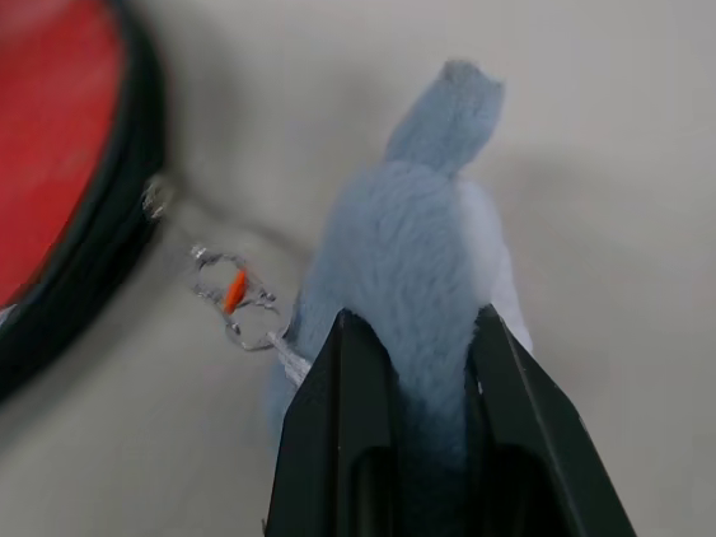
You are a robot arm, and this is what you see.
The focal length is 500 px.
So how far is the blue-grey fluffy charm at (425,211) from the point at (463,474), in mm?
about 37 mm
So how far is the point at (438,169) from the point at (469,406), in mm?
about 43 mm
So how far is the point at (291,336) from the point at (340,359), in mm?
about 44 mm
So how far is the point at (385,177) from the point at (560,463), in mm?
about 51 mm
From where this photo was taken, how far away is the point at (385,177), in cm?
about 8.7 cm
